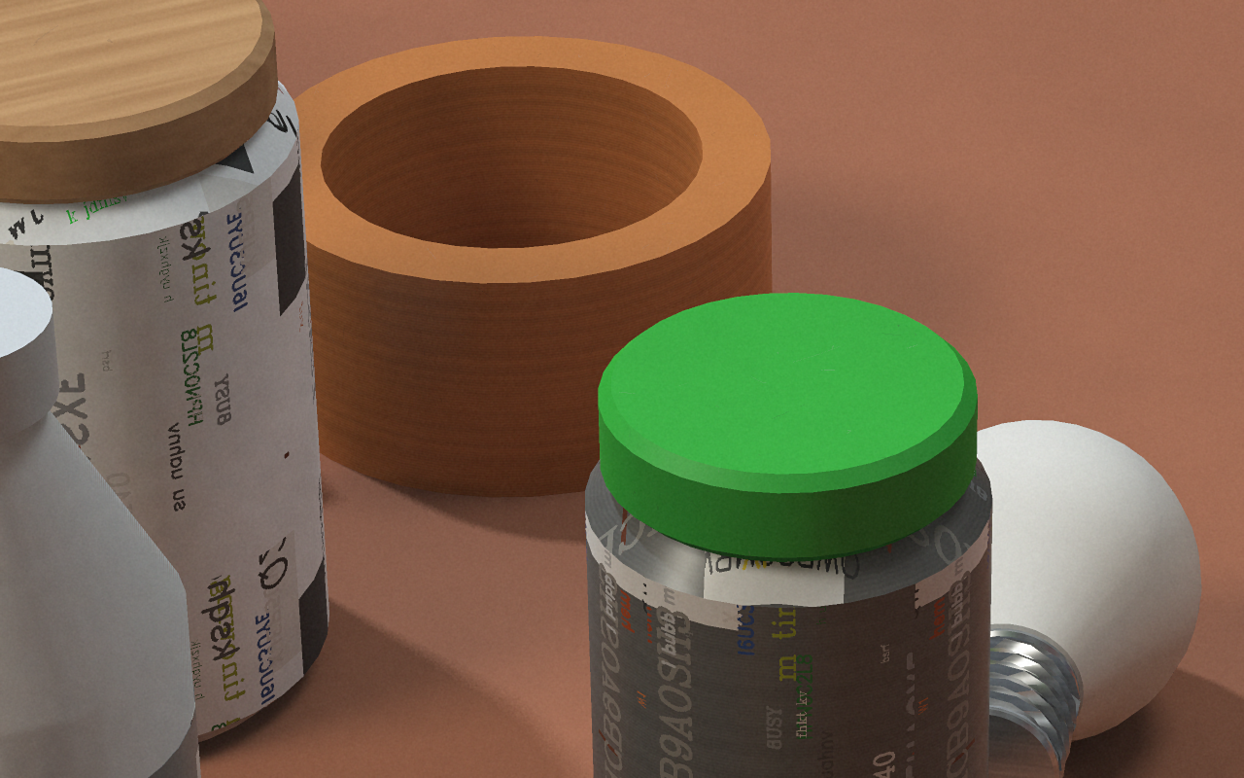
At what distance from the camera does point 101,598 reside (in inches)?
29.45

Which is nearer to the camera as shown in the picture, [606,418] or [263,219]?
[606,418]

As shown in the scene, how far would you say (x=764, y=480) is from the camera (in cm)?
74.6

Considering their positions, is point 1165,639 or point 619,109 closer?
point 1165,639

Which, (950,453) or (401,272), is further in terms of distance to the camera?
(401,272)

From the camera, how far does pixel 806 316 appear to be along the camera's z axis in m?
0.785

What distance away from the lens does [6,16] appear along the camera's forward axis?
0.908 m

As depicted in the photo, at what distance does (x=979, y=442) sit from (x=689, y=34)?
27.9cm

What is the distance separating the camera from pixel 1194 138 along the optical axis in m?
1.133

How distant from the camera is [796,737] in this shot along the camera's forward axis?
0.765 m

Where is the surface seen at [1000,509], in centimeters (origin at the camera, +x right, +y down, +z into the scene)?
(6.6, 2.1, 90.6)

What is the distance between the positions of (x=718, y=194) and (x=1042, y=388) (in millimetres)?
80

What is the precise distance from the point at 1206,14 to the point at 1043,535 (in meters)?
0.308

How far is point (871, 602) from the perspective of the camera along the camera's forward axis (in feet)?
2.477

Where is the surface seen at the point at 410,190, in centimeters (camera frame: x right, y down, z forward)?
(-4.4, -4.1, 107.2)

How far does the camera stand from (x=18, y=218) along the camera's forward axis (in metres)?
0.880

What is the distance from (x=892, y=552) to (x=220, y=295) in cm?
18.0

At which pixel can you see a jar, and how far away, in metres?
(789, 548), 0.751 metres

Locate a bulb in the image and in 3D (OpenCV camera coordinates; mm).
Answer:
[1079, 589], at (79, 35, 900)
